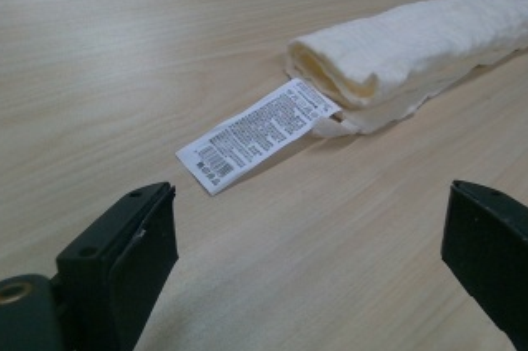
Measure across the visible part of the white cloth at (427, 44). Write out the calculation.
Physical size ≈ 6.3 cm
Endpoints: (414, 4), (442, 89)
Size in the image = √((442 - 414)² + (89 - 4)²) = 89 px
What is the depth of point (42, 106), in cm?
16.9
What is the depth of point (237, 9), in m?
0.258
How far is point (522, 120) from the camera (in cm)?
24.7
